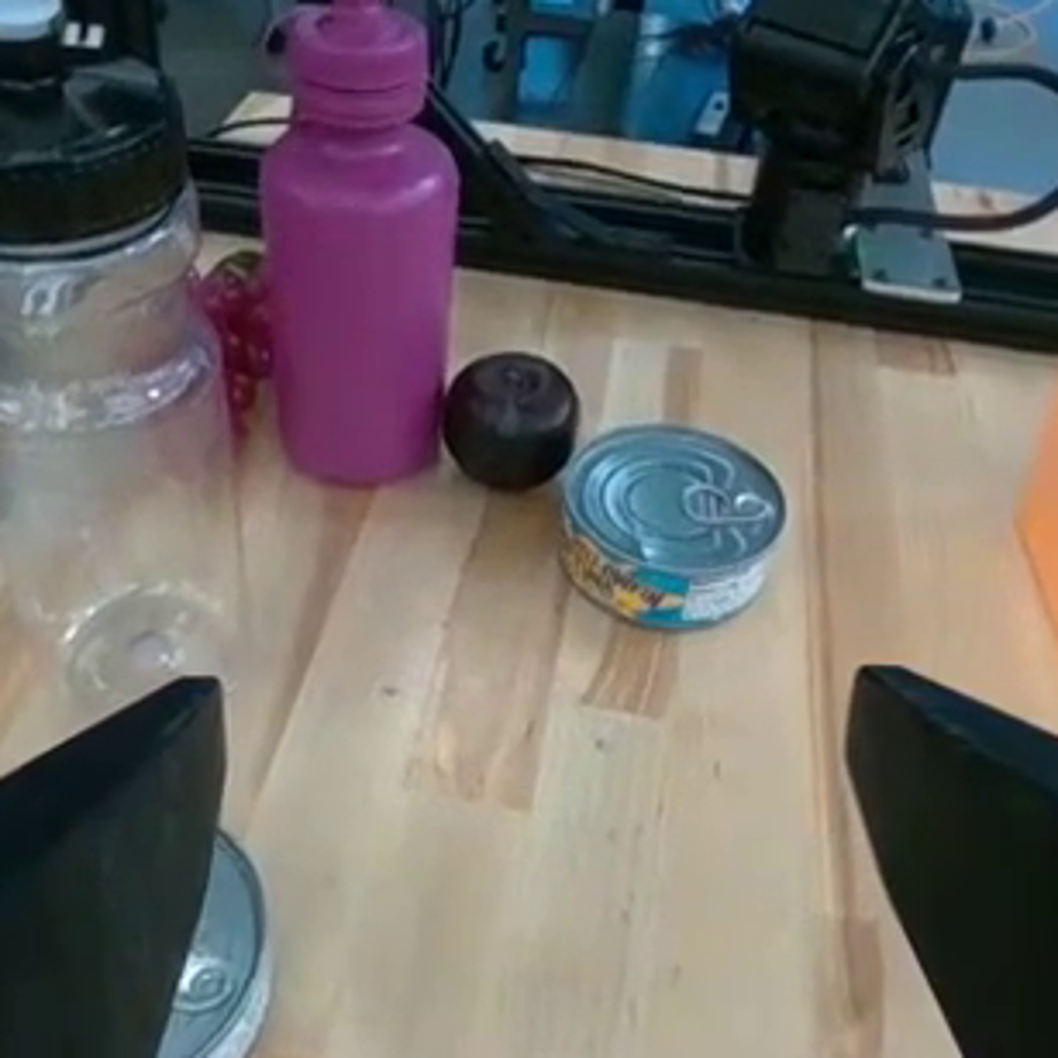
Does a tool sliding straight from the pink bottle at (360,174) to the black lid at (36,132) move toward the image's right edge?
no
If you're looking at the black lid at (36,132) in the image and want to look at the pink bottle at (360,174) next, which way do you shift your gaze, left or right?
right
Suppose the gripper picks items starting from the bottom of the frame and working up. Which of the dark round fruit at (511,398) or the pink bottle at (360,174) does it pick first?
the dark round fruit
